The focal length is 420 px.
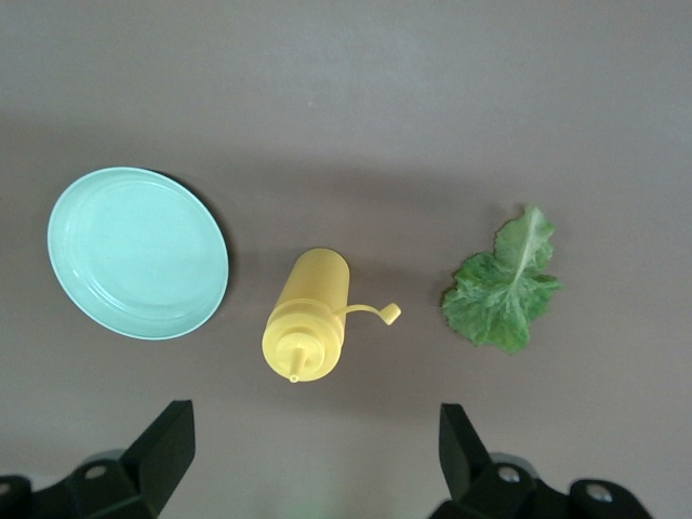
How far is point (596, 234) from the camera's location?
0.45 metres

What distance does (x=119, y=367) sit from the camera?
1.740ft

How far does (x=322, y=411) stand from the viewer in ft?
1.78

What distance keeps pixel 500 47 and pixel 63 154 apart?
1.509ft

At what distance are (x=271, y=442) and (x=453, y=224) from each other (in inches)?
14.75

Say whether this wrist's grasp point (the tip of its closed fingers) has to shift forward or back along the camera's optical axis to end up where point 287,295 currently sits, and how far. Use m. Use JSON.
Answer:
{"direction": "forward", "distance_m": 0.190}

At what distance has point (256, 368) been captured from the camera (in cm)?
52.3

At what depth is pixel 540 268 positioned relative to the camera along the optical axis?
0.45 m

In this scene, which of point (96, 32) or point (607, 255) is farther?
point (607, 255)

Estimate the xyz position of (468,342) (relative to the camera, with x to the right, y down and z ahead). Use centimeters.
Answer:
(14.4, 9.7, 50.2)

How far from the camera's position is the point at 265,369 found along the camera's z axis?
52.4 cm

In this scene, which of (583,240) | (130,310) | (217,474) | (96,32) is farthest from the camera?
(217,474)

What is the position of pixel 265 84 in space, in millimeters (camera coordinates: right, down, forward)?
(-82, -175, 413)

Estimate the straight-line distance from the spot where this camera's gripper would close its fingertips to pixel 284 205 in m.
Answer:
0.32

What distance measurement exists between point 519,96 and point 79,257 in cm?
50.2

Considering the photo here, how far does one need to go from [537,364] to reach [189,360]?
43.1cm

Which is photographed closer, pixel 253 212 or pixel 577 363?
pixel 253 212

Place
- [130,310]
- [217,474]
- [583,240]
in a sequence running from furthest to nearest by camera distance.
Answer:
1. [217,474]
2. [130,310]
3. [583,240]

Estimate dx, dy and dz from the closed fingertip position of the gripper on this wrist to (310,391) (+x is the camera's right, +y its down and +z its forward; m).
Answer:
(-0.037, 0.107, 0.369)

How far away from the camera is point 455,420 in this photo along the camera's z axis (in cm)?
13.2

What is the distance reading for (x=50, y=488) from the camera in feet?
0.35

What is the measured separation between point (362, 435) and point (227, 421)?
0.18 meters

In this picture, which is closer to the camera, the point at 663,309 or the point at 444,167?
the point at 444,167

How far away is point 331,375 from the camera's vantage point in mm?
523

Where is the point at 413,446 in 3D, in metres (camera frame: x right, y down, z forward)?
(0.087, 0.246, 0.555)

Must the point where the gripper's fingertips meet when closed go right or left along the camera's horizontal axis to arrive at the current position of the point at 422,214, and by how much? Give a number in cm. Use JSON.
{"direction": "right", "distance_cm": 9.0}

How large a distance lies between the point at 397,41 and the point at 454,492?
0.39 metres
